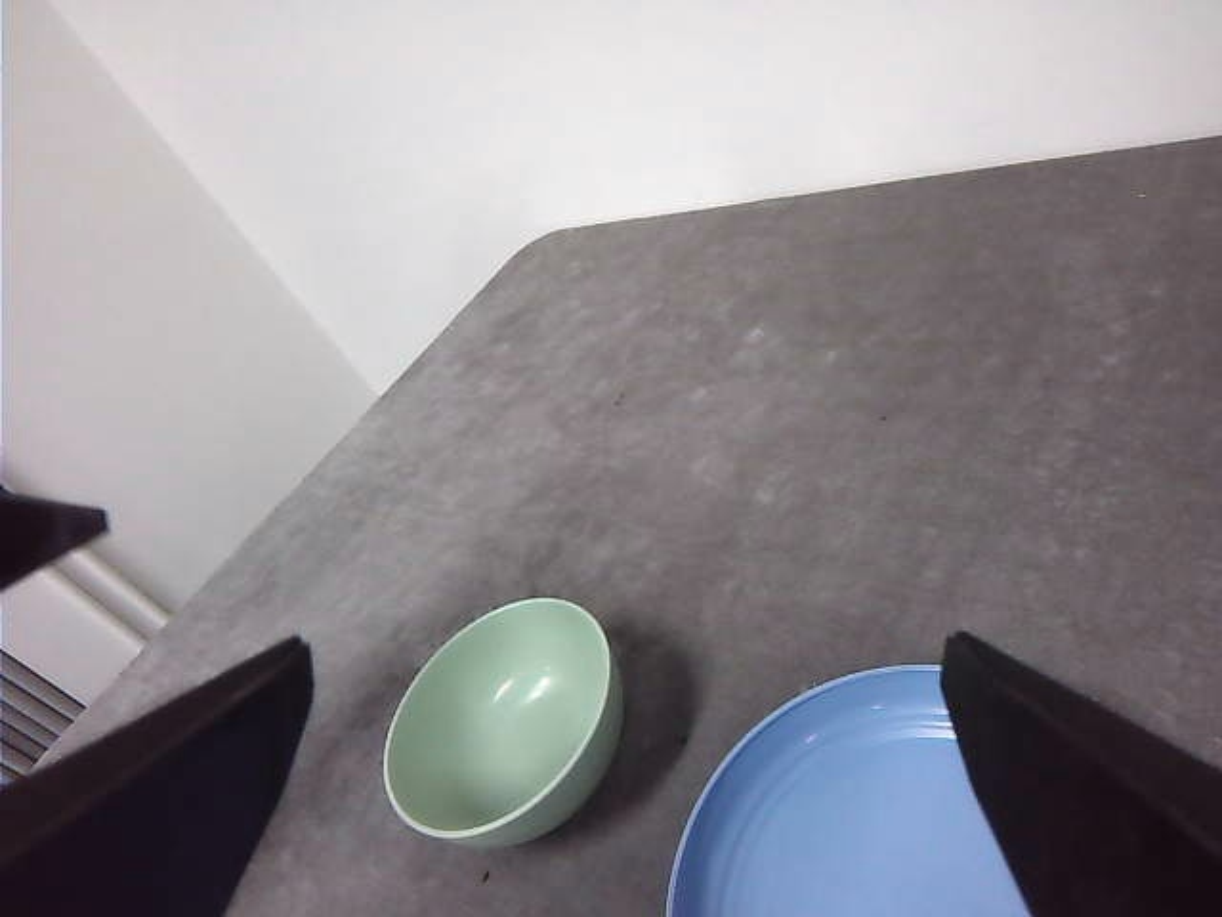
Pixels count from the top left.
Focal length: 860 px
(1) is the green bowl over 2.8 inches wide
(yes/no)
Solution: Yes.
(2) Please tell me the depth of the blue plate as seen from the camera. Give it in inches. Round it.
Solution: It's about 15 inches away.
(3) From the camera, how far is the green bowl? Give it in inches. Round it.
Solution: 20 inches or so.
